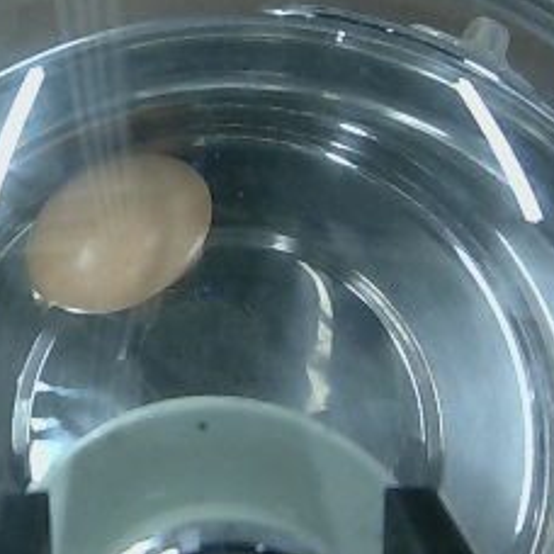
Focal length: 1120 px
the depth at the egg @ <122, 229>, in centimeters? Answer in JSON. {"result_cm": 28.9}
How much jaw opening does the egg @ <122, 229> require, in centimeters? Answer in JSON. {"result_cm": 4.7}
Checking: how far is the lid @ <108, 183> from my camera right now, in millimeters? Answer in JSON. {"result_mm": 278}
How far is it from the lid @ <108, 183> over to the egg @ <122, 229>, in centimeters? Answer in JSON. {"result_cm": 1.8}
